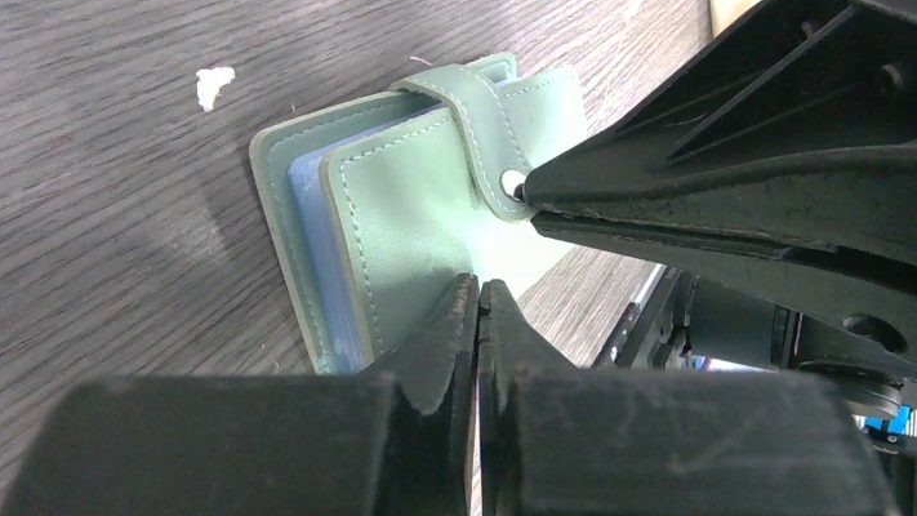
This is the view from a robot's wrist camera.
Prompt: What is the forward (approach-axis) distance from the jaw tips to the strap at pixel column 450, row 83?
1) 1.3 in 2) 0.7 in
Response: 1

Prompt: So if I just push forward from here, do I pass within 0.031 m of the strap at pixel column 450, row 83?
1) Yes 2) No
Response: 2

